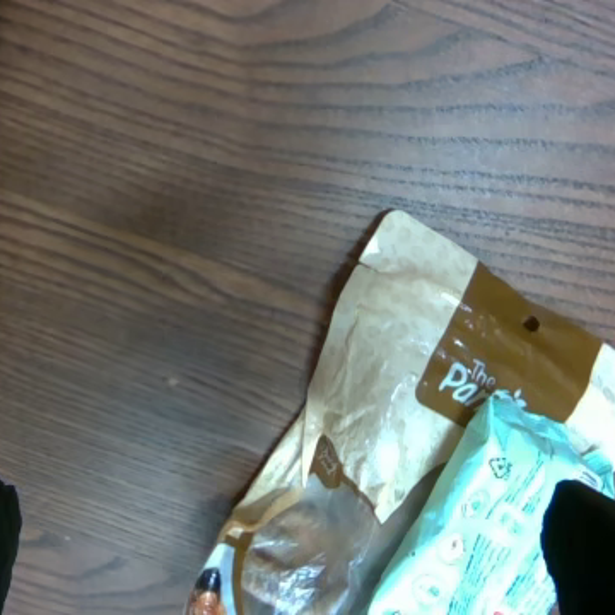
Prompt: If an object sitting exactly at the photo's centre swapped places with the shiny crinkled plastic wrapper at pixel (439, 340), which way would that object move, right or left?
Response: right

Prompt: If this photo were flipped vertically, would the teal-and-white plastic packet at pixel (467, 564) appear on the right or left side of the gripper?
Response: right

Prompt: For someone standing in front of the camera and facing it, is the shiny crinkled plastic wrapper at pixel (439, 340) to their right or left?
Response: left

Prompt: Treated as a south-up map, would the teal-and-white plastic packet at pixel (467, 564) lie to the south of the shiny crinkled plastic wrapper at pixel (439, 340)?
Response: no

